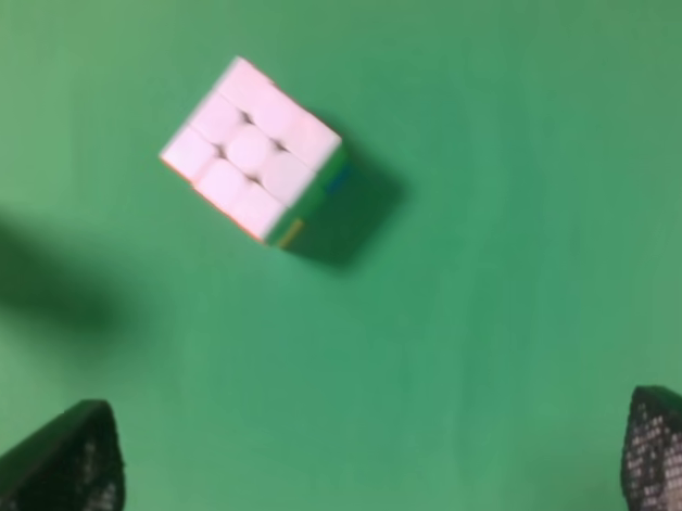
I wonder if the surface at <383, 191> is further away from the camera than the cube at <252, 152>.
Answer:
Yes.
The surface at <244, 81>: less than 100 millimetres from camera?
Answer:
No.
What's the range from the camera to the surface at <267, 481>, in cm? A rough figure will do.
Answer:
33 centimetres.
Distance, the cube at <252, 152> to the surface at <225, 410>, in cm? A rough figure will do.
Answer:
13 centimetres.
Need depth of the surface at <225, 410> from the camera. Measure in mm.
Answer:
336 millimetres.
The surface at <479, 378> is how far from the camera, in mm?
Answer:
330 millimetres.
